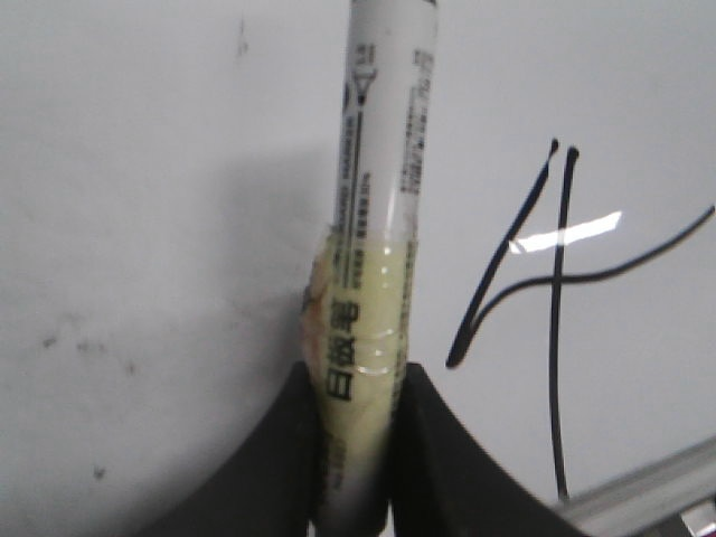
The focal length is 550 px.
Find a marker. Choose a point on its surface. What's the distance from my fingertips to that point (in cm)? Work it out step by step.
Where the fingertips would meet: at (356, 403), depth ≈ 11.6 cm
Marker: at (374, 223), depth ≈ 9.1 cm
Ahead = object depth - fingertip depth = 9.1 - 11.6 = -2.5 cm
Right of the fingertips ≈ 0.3 cm
Down from the fingertips ≈ -3.7 cm
Total distance = √(ahead² + right² + down²) = √((-2.5)² + 0.3² + (-3.7)²) = 4.5 cm
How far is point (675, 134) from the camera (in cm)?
20.2
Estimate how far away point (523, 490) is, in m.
0.07
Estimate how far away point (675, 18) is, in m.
0.20
